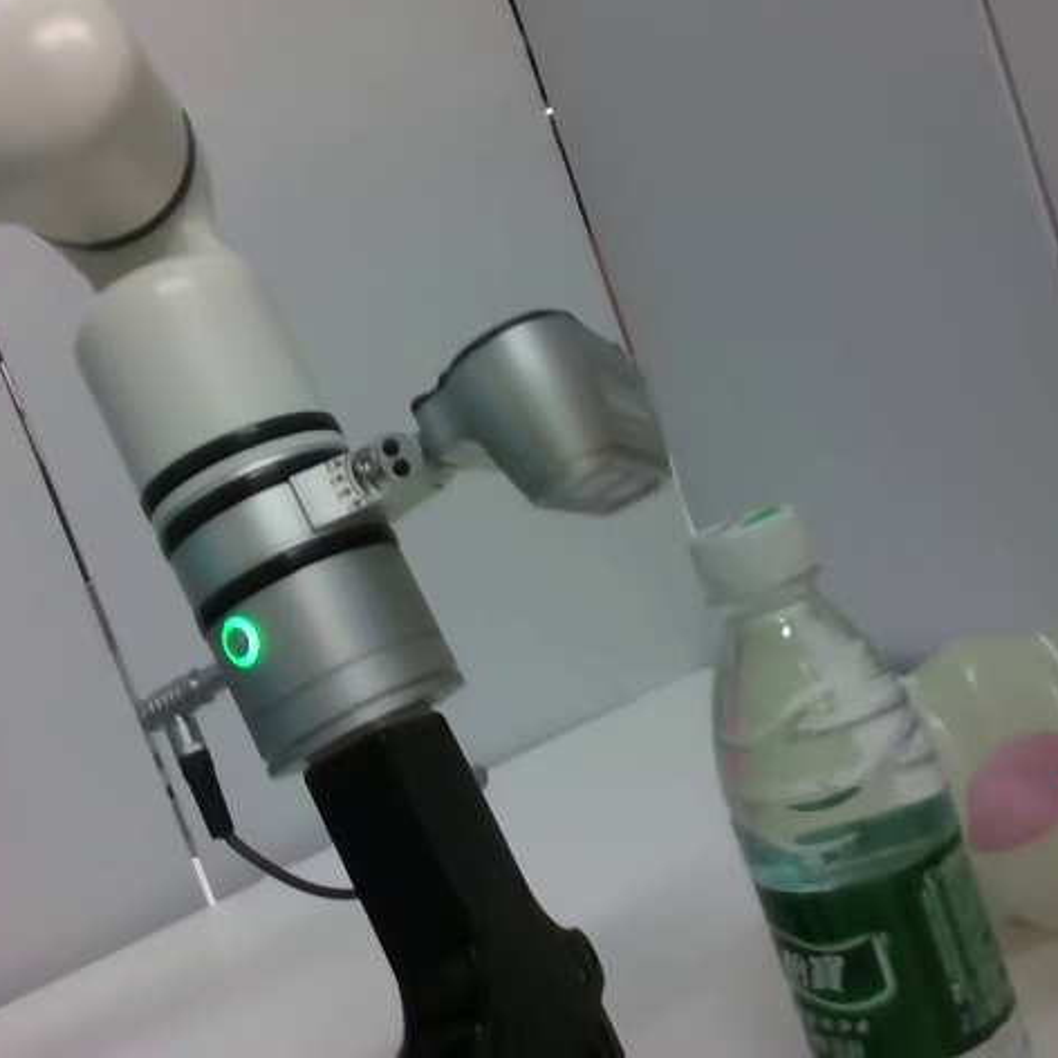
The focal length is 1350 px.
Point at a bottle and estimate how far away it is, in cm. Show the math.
Pixel: (841, 810)
Edge pixels: (737, 836), (937, 769)
Apparent size = sqrt((937 - 737)^2 + (836 - 769)^2) = 211 px
Real size: about 5.8 cm
Depth = focal length * real size / apparent size = 1350 * 5.8 / 211 = 37.1 cm
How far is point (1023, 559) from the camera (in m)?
0.70
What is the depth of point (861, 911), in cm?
35.9
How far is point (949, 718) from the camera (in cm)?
58.1
